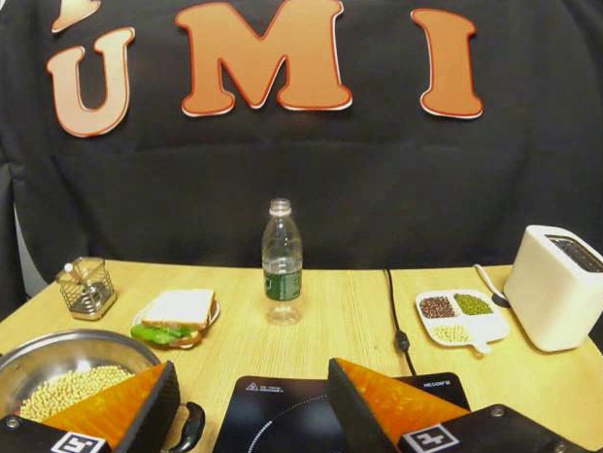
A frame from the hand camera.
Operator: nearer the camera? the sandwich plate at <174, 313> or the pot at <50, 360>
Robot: I'd say the pot.
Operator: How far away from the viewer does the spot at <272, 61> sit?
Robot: Close to 54.3 centimetres.
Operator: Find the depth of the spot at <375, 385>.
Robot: It's 11.7 centimetres away.
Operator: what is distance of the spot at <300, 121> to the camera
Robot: It's about 59.6 centimetres away.
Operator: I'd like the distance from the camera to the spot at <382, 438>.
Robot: 7.7 centimetres from the camera.
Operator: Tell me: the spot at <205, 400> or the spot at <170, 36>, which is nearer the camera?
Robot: The spot at <205, 400>.
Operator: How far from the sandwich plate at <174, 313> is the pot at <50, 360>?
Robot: Roughly 21.7 centimetres in a straight line.
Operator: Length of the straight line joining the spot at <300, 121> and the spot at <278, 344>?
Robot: Best guess: 47.3 centimetres.
